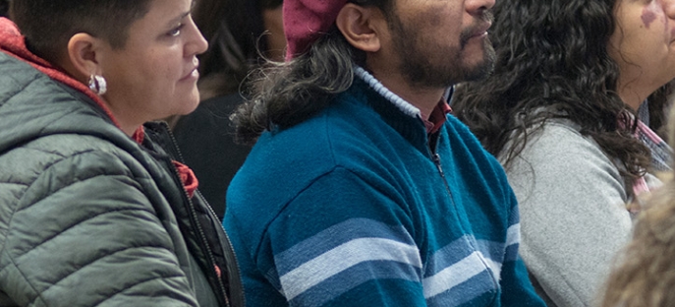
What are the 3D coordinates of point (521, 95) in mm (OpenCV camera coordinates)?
(391, -122, 5373)

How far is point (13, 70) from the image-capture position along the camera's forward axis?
12.1 ft

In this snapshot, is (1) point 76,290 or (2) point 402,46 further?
(2) point 402,46

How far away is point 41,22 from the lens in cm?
388

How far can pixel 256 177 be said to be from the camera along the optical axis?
4.42m

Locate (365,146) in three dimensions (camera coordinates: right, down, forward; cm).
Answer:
(5, -1, 437)

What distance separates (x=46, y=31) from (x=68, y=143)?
39 cm

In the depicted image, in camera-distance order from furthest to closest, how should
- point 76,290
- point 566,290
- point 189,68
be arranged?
point 566,290 > point 189,68 > point 76,290

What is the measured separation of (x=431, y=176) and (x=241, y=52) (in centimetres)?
180

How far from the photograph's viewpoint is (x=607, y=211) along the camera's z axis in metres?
4.84

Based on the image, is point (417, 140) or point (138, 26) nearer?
point (138, 26)

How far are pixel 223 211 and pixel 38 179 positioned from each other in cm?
246

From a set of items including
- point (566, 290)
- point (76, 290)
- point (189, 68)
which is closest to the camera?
point (76, 290)

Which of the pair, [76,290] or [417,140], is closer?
[76,290]

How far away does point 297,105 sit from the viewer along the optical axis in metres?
4.48

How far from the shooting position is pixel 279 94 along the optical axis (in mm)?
4496

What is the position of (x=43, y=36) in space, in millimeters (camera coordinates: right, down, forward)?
(-449, -178, 3880)

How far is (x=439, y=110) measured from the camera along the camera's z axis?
15.8 ft

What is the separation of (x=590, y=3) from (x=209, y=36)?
4.44ft

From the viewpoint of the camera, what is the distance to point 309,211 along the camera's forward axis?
4.20 meters

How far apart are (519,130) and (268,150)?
87 cm

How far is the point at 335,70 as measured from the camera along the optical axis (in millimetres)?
4532

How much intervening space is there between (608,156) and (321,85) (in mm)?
815
